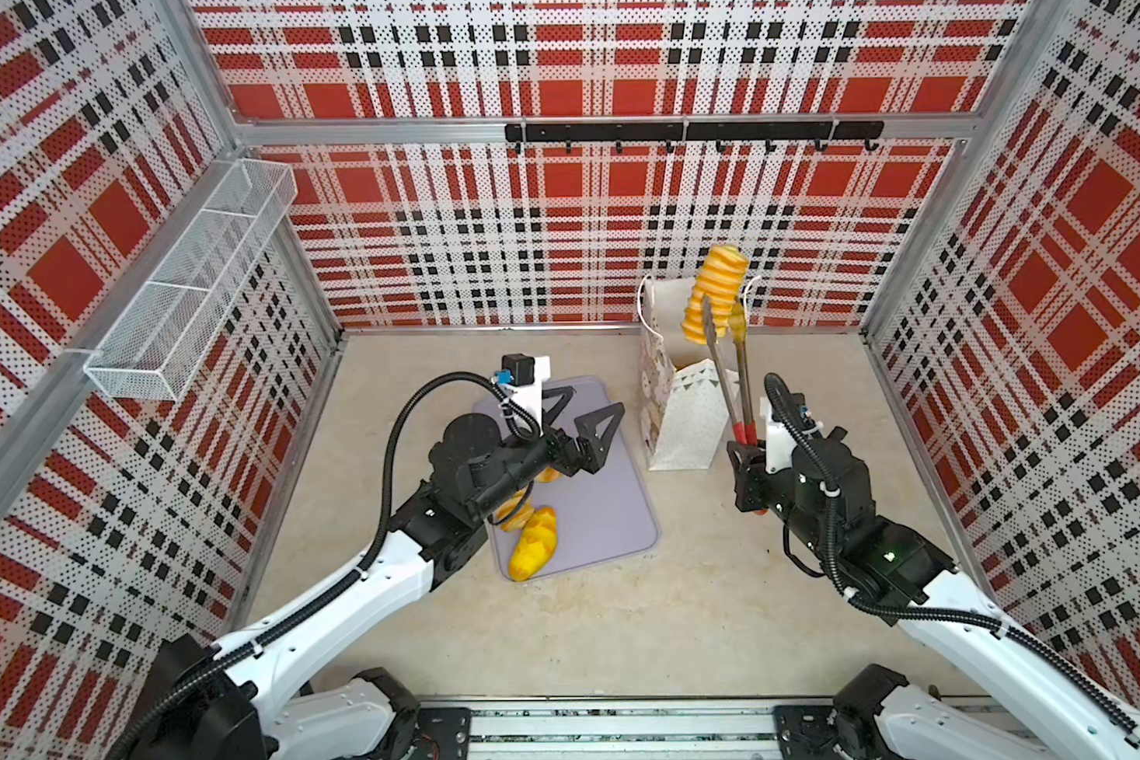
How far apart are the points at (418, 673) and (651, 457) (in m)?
0.489
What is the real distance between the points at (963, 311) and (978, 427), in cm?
20.0
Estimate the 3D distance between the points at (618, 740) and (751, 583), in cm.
29.8
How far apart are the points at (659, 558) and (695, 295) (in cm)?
41.8
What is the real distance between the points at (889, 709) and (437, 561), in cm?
51.9
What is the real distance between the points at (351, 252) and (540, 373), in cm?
69.1
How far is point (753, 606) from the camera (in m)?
0.866
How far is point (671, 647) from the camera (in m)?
0.826
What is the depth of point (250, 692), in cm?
41.1
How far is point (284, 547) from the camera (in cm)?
93.6
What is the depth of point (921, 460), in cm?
108.5
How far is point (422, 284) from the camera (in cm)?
119.4
